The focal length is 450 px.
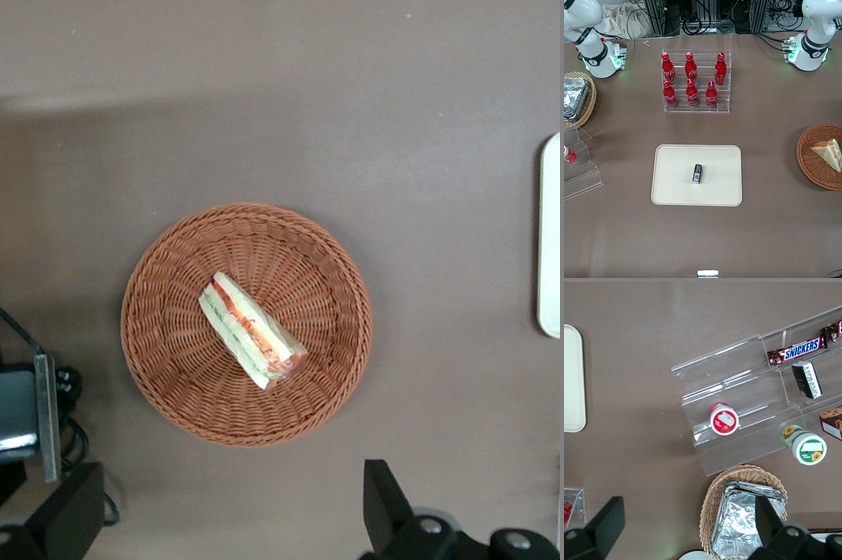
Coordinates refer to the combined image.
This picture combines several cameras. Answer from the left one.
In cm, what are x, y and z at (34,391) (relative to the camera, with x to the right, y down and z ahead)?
(-28.9, 13.2, 54.1)

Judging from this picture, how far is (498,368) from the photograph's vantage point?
595mm

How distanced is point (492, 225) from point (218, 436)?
1.430 feet

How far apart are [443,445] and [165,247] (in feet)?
1.482

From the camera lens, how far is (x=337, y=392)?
0.547 m

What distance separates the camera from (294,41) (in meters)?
0.544

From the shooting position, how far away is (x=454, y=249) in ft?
1.887

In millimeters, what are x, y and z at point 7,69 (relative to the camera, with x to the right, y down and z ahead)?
(-322, -249, 550)

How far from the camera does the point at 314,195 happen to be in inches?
22.34

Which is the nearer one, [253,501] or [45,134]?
[45,134]

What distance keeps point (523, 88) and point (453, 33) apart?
111 millimetres

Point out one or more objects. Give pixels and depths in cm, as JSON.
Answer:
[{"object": "sandwich", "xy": [251, 331], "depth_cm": 49.7}]

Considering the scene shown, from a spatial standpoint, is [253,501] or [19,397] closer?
[19,397]

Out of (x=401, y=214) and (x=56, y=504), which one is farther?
(x=401, y=214)

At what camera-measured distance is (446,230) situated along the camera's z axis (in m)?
0.572

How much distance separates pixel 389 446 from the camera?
0.608 m

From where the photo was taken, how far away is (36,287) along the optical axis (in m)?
0.582

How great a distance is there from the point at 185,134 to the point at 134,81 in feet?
0.279
